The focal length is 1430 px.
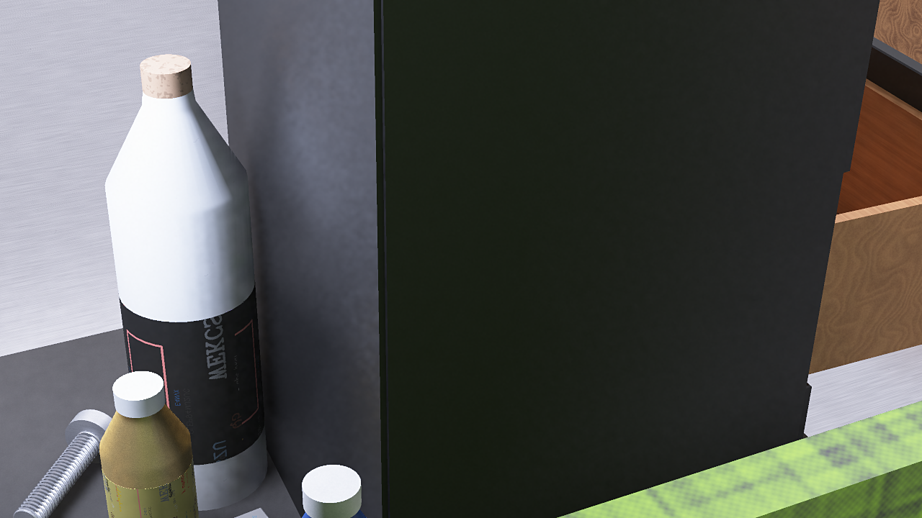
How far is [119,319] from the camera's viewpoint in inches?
98.52

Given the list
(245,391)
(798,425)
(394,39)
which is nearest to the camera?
(394,39)

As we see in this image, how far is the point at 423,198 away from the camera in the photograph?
68.3 cm

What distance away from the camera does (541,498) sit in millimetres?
818

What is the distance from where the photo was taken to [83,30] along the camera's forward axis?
363.6 centimetres

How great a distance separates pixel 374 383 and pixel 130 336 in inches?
9.66

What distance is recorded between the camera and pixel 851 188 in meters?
1.03

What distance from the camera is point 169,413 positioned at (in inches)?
34.38

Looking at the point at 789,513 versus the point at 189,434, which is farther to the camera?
the point at 189,434

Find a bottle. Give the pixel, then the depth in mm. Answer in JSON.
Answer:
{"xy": [147, 454], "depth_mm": 858}

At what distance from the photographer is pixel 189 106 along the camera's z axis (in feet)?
2.82

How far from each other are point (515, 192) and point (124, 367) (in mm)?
520

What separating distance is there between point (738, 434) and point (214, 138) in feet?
1.20

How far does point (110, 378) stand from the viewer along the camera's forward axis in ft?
3.63

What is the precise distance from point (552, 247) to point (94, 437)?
0.43m

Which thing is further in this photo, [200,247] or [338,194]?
[200,247]

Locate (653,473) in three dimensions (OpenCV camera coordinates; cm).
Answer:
(11.4, 12.8, 84.6)

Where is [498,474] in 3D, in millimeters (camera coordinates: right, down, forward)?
(21, 120, 794)
